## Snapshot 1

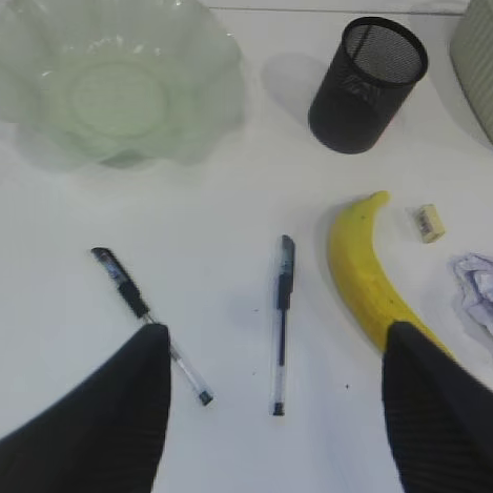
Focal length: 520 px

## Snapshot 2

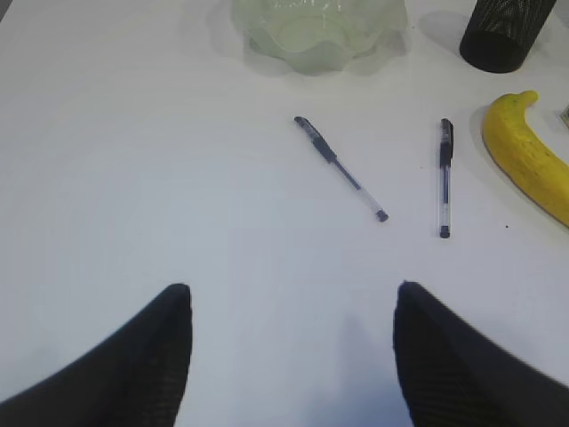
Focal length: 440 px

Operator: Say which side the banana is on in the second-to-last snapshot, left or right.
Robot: Right
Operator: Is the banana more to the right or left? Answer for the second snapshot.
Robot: Right
